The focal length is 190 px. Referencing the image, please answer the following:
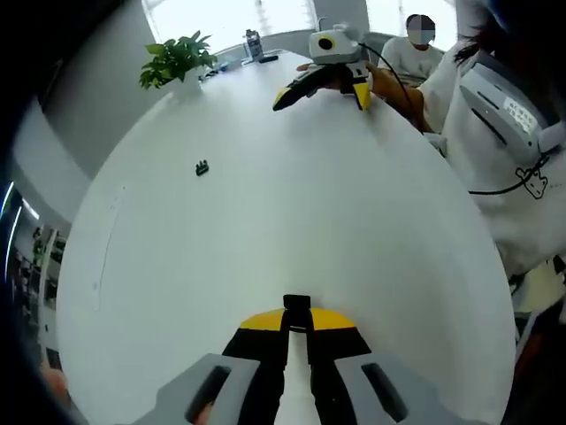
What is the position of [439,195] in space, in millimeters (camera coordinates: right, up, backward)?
(165, 31, -160)

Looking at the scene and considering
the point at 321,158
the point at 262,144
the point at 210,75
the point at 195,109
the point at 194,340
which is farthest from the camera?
the point at 210,75

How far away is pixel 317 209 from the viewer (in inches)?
7.01

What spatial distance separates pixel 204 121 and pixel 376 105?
36.9 cm

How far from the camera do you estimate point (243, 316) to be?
0.137 meters

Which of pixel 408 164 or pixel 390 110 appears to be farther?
pixel 390 110

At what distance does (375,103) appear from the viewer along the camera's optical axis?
27.8cm

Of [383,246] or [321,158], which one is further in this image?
[321,158]

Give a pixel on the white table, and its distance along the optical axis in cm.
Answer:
(291, 204), 18.6 cm

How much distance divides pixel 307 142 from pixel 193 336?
0.851ft

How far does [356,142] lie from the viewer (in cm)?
22.1

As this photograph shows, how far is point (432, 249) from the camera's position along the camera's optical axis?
0.443 feet

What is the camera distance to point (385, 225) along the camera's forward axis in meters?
0.157

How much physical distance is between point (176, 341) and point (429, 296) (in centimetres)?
23.3

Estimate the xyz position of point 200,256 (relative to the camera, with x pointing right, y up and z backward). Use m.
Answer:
(-0.093, -0.034, -0.174)

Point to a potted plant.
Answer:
(178, 58)

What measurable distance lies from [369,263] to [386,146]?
0.531 feet

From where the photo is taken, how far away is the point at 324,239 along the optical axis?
16.1cm

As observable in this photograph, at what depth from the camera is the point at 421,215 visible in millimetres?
154
